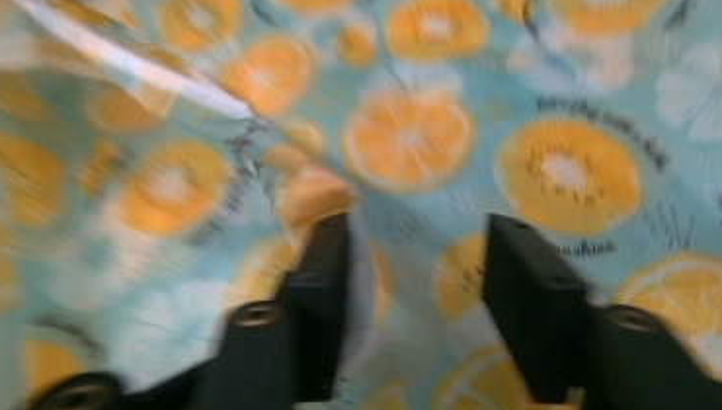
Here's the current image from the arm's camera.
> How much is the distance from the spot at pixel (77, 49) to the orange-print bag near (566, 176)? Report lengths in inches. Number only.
8.3
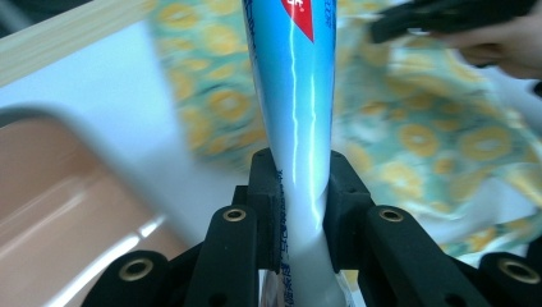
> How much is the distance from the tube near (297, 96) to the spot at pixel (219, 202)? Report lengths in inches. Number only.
7.6
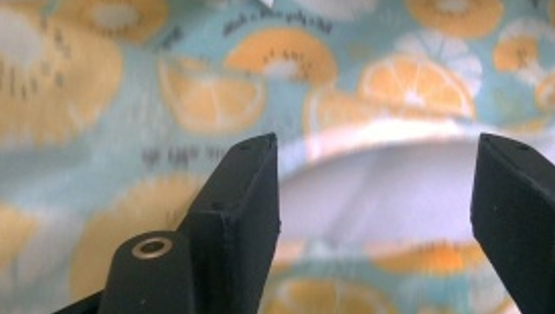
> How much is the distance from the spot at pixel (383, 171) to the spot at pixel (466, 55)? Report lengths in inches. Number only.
2.8
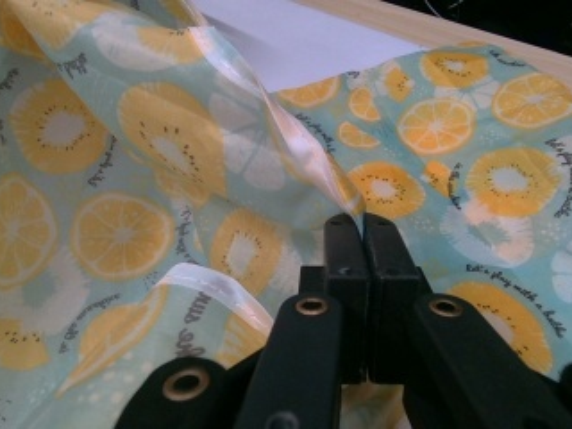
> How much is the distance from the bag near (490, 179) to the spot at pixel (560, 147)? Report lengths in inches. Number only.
1.7
